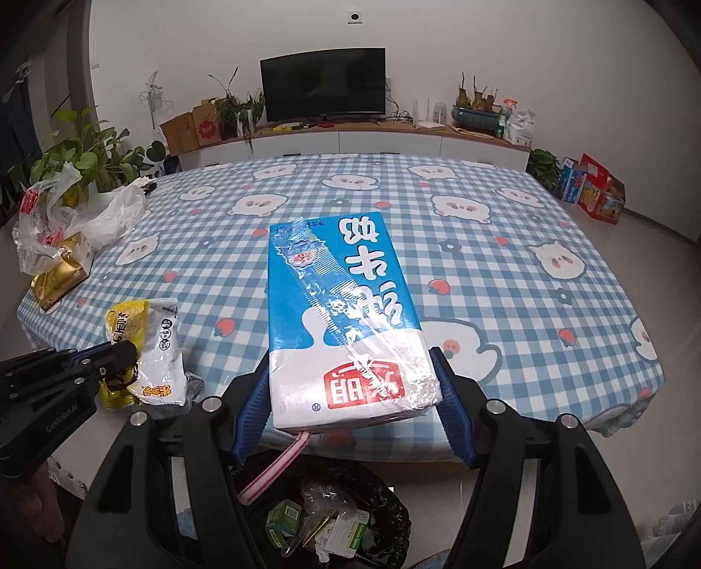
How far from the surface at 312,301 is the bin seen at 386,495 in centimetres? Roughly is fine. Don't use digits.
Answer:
thirty-three centimetres
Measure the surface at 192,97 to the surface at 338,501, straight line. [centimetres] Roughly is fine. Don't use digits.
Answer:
two hundred twenty-seven centimetres
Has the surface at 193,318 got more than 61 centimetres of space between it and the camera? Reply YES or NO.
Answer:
NO
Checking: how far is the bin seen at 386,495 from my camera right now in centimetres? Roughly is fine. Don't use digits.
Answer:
twenty-eight centimetres
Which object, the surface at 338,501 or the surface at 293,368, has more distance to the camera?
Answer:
the surface at 338,501
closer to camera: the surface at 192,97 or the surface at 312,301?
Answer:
the surface at 312,301
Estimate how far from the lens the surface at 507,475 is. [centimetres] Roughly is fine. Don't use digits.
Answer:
four centimetres
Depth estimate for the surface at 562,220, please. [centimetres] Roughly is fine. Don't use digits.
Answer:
forty centimetres
